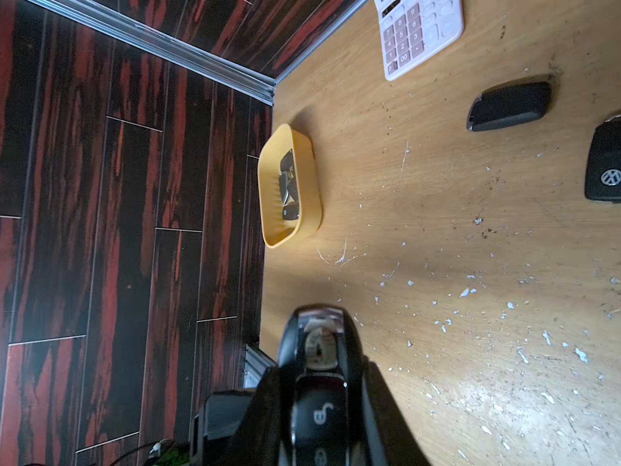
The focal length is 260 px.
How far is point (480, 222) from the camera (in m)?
0.306
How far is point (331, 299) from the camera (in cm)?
50.3
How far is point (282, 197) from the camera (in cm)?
65.2
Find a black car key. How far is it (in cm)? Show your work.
Position in the image: (512, 105)
Edges: (504, 87), (512, 126)
Apparent size = √((512 - 504)² + (126 - 87)²) = 40 px
Actual size ≈ 4.1 cm
Distance = focal length · actual size / apparent size = 260 · 4.1 / 40 = 26.6 cm
